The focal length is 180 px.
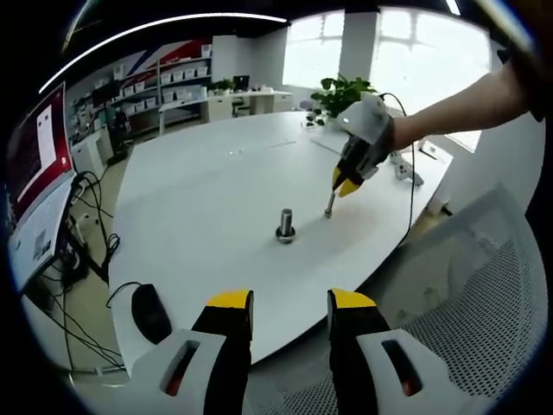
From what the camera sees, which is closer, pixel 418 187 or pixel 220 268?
pixel 220 268

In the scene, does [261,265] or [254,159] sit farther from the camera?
[254,159]

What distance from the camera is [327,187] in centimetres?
50.7

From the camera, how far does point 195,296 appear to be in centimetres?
24.6

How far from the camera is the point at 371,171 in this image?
0.298 m

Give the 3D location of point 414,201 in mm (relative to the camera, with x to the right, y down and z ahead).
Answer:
(415, -27, 497)

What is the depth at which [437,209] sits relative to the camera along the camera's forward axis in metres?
1.774

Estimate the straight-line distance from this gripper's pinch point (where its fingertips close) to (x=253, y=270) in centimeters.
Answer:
19.1

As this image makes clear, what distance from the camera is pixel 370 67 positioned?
6.939 feet

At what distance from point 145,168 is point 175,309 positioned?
608mm

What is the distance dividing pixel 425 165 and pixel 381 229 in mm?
740

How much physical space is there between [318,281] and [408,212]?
1.179ft

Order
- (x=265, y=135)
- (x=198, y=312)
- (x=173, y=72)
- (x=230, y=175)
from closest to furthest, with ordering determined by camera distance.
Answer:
(x=198, y=312) → (x=230, y=175) → (x=265, y=135) → (x=173, y=72)

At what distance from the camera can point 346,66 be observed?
8.045ft

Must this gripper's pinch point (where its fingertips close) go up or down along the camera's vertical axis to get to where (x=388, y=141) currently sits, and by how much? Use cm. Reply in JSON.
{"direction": "up", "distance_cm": 16.6}

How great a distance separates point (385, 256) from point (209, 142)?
80.0 centimetres

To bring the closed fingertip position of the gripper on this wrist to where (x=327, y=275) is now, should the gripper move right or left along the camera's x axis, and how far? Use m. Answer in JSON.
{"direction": "right", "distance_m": 0.073}

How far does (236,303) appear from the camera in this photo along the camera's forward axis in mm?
84

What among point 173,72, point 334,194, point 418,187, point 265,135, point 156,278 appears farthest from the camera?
point 173,72

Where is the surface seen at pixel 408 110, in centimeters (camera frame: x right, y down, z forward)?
(179.3, -148.2, 199.0)

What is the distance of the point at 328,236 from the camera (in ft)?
1.209

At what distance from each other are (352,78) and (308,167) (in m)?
3.087

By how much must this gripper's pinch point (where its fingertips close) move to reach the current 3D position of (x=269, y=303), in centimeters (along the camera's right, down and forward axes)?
(-2.6, 9.2, 13.1)

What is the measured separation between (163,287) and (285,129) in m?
0.907

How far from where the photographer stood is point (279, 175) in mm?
537

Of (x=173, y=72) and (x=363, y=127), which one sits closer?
(x=363, y=127)

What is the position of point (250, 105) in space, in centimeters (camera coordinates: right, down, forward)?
(-92.1, -257.2, 391.1)
